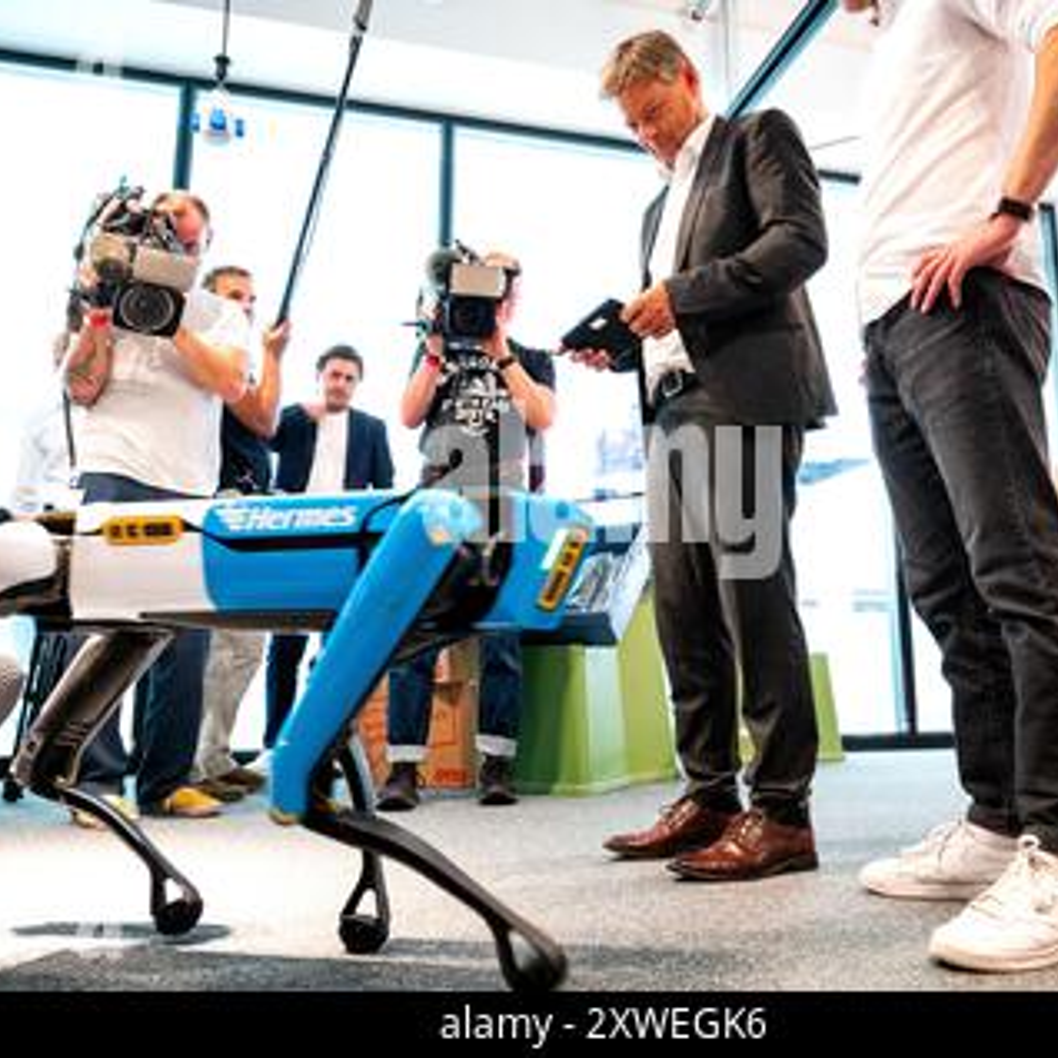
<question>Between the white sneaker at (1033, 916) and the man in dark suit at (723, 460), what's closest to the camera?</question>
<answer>white sneaker</answer>
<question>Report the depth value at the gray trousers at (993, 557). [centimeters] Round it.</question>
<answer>202</answer>
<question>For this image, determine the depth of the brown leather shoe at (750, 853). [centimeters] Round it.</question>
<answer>250</answer>
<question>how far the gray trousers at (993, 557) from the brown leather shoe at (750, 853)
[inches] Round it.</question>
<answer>34</answer>
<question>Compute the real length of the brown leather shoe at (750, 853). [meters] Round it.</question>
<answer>0.30</answer>
